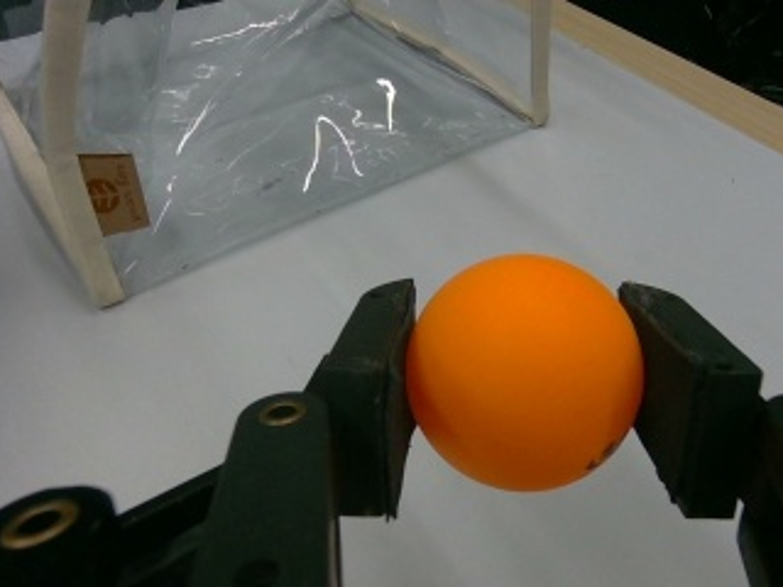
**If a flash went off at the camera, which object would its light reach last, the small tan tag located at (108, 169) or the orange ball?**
the small tan tag

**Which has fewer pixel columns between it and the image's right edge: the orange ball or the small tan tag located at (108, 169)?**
the orange ball

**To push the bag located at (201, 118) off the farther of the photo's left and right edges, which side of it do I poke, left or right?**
left

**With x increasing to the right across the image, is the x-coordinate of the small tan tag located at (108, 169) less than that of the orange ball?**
yes

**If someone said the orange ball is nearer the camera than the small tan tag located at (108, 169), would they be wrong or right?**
right

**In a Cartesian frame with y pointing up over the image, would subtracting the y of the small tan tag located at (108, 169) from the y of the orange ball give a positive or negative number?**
negative

